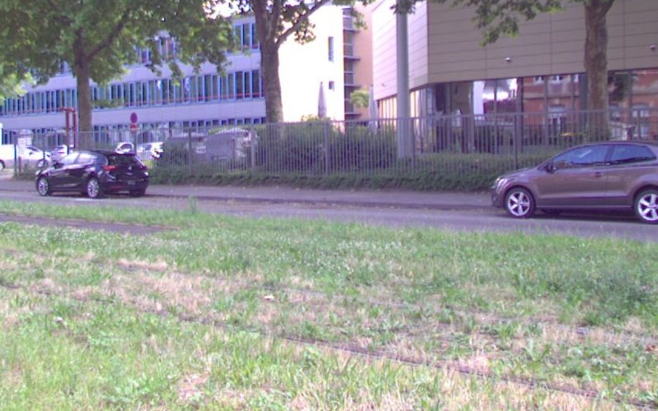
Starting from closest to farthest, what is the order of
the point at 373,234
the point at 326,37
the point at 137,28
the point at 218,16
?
the point at 373,234, the point at 218,16, the point at 137,28, the point at 326,37

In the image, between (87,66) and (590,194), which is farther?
(87,66)

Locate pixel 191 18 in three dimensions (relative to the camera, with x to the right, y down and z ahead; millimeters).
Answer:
(-5078, -6690, 29623)

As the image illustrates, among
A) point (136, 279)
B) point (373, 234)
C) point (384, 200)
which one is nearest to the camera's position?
point (136, 279)

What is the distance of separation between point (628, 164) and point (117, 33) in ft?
81.7

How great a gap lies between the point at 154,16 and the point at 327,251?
2584 cm

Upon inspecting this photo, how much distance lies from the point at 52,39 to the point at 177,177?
895 cm

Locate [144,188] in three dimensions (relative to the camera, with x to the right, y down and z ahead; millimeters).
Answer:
(-5591, -509, 24547)

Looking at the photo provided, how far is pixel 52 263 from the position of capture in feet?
32.3

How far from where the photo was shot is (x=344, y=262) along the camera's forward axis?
9400 mm

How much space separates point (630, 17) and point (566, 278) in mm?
21022

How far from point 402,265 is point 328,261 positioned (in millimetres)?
823

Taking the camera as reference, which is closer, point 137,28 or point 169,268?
point 169,268

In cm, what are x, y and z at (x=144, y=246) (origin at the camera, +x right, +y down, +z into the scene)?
(-252, 53, 1113)

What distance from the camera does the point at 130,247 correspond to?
11.3 meters

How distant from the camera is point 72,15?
29.6m

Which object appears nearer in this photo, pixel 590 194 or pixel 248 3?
pixel 590 194

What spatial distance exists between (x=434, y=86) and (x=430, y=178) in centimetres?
959

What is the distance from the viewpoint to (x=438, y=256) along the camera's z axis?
9.93 metres

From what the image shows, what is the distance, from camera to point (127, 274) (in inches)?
355

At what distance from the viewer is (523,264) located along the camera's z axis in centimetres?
926

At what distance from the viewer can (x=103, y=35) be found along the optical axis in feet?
120

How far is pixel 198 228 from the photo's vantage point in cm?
1411
